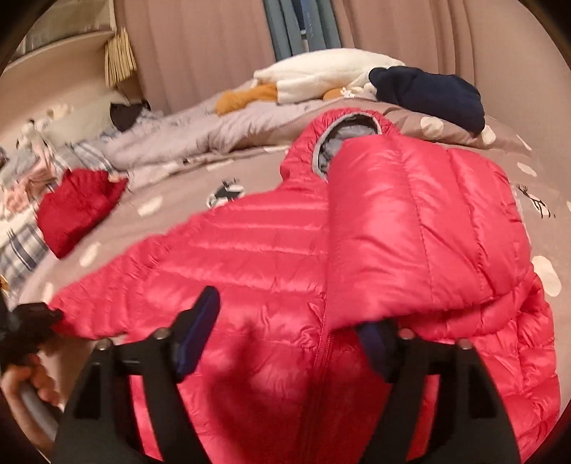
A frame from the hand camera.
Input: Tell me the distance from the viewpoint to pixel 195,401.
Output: About 0.099 meters
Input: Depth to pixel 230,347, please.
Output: About 0.127 meters
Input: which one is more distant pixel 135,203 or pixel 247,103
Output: Pixel 247,103
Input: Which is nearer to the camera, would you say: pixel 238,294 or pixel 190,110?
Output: Pixel 238,294
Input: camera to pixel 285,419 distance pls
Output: About 0.089 meters
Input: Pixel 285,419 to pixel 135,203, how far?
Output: About 0.470 meters
